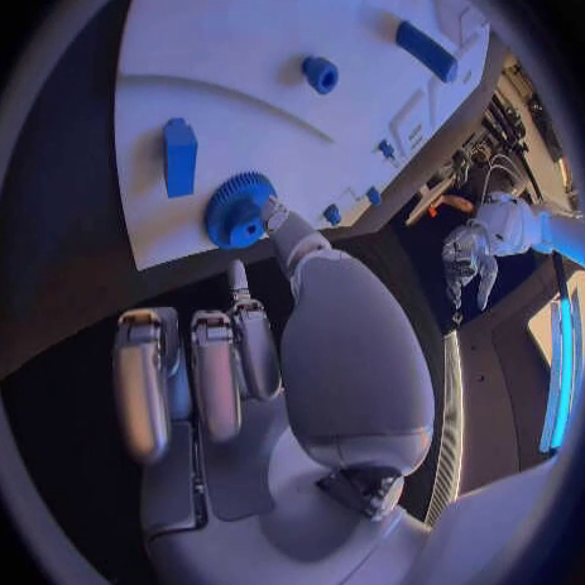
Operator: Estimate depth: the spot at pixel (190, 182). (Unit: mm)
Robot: 61 mm
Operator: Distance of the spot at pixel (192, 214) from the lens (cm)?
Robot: 10.6 cm
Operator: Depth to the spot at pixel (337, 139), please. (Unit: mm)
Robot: 128 mm
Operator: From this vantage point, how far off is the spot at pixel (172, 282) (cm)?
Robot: 15.2 cm
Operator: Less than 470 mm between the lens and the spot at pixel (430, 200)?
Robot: no
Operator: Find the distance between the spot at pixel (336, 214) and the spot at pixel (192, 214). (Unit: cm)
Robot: 18.7 cm
